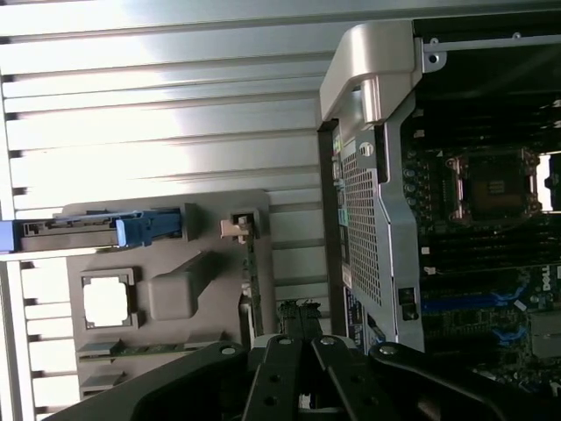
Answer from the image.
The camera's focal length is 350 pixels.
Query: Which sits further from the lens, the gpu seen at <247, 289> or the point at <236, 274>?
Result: the point at <236, 274>
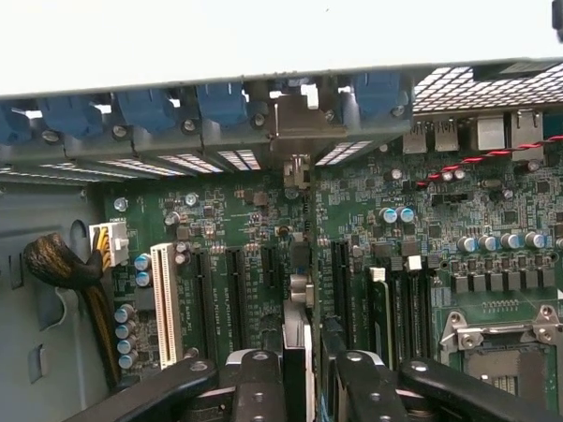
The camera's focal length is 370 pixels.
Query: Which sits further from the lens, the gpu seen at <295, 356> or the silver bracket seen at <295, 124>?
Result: the gpu
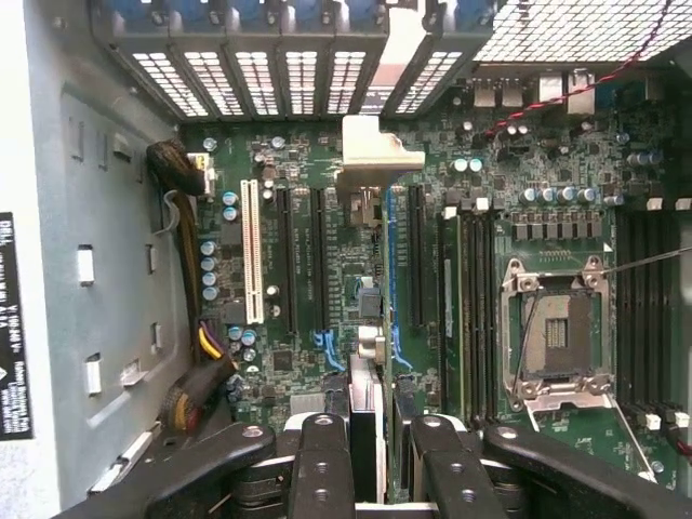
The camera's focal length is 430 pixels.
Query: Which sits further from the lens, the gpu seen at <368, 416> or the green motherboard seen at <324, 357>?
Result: the green motherboard
